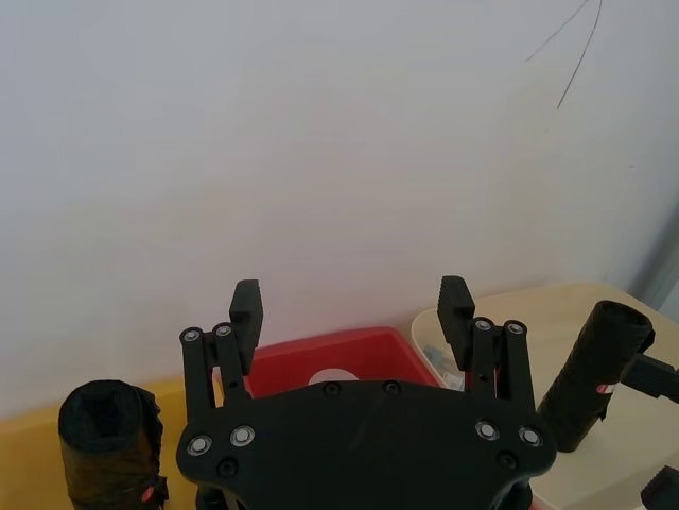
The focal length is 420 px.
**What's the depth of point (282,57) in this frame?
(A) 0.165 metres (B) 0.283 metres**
B

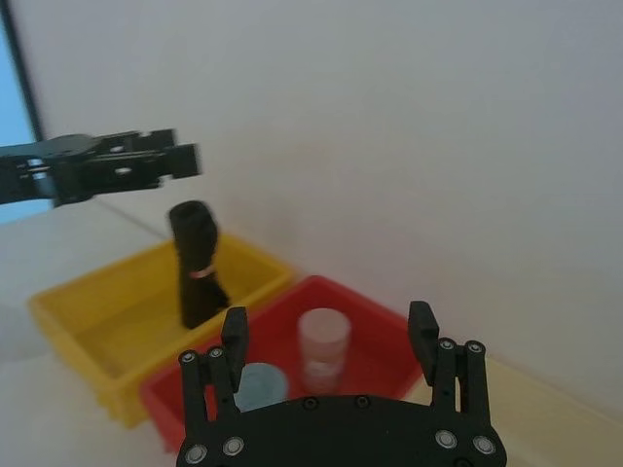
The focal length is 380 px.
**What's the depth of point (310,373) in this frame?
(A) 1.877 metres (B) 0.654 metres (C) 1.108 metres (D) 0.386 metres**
D

